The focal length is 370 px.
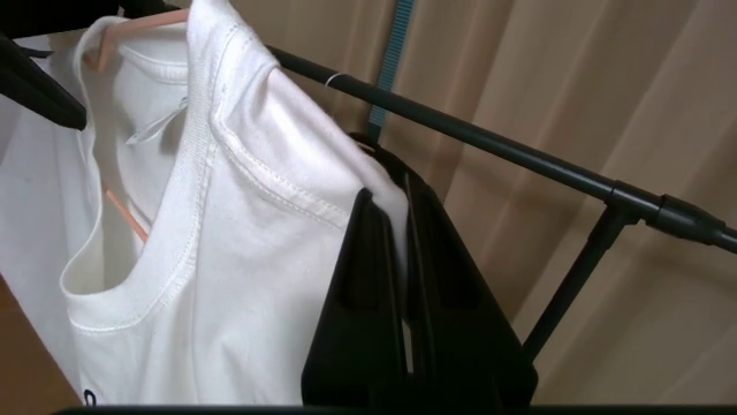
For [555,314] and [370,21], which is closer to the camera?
[555,314]

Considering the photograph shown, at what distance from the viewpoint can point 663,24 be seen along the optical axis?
43.6 cm

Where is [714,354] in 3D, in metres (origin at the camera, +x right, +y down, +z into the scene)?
(0.523, 0.218, 0.552)

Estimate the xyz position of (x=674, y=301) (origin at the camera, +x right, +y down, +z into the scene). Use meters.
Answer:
(0.466, 0.139, 0.555)

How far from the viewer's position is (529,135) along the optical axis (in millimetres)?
578

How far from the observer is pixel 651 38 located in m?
0.445

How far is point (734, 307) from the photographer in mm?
511

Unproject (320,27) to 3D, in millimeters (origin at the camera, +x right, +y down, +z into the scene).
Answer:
(-84, -329, 663)

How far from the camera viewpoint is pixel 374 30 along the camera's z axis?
633 mm

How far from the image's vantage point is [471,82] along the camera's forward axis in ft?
1.964

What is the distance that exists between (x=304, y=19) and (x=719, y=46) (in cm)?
59.5

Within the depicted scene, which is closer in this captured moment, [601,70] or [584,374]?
[601,70]

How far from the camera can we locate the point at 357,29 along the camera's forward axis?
644mm

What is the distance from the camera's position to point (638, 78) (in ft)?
1.541

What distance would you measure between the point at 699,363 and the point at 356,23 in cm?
78.1

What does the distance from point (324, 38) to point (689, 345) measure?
786 mm

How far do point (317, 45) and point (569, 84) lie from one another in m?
0.434

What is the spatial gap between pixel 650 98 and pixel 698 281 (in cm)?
27.6

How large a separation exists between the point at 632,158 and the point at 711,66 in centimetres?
13.0

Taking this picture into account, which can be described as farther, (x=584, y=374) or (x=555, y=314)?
(x=584, y=374)

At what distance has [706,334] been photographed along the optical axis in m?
0.547
